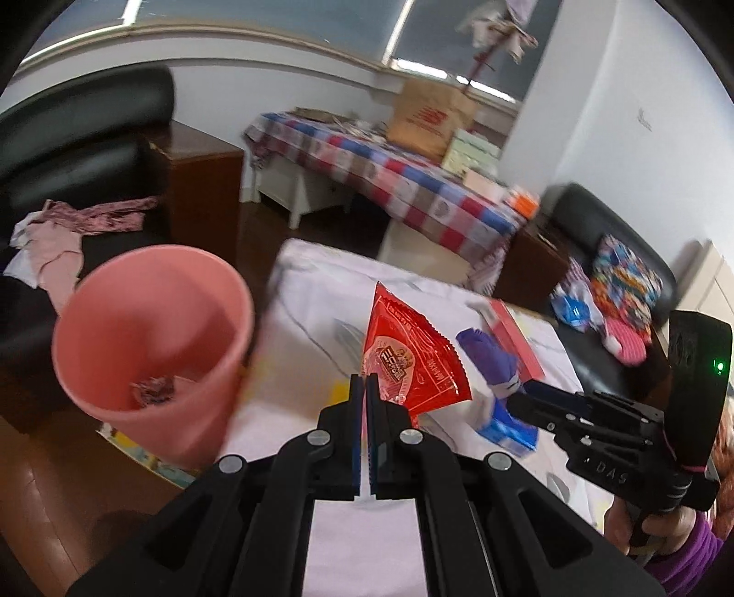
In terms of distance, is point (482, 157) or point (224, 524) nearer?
point (224, 524)

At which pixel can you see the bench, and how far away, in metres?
(320,294), 0.347 metres

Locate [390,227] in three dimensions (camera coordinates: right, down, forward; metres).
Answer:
(0.098, -0.320, 1.040)

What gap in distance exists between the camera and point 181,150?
17.99 inches

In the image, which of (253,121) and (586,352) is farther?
(253,121)

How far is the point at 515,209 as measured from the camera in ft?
3.16

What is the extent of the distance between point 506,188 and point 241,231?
3.881ft

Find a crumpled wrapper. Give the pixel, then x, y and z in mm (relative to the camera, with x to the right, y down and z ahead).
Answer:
(153, 391), at (-299, 112, 306)

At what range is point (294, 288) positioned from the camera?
1.106 ft

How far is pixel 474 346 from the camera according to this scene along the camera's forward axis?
0.610 feet

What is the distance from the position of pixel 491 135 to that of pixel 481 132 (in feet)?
0.19

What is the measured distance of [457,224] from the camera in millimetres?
840

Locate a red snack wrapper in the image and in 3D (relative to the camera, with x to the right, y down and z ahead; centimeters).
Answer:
(413, 362), at (2.7, 2.9, 15.7)

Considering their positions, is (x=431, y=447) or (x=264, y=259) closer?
(x=431, y=447)

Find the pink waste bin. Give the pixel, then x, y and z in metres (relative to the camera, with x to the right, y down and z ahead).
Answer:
(152, 348), at (-0.306, 0.053, 0.319)

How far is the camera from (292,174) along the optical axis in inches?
47.19

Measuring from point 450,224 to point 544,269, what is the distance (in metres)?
0.33

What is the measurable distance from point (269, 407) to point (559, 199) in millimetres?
1334

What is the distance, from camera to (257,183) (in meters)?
1.39

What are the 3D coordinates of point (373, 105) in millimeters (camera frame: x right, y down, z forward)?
(61, -1437, 1587)

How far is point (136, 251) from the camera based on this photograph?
253 mm
